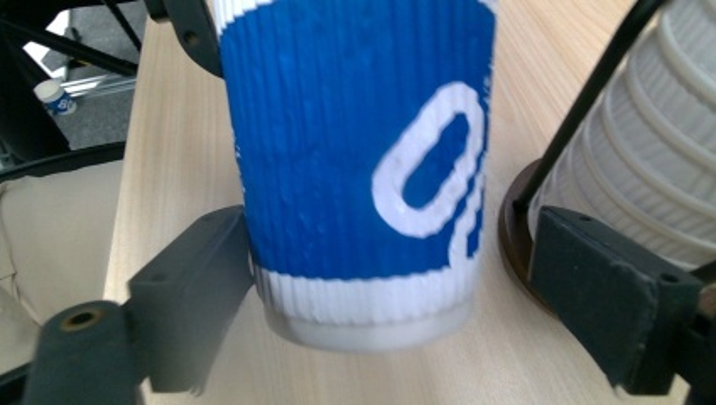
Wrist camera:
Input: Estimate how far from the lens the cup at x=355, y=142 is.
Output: The camera is 2.7 inches from the cup at x=355, y=142.
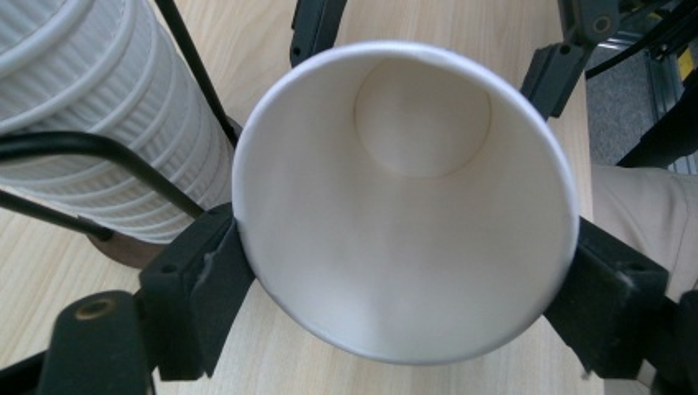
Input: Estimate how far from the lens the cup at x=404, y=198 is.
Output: The camera is 5.3 inches from the cup at x=404, y=198.
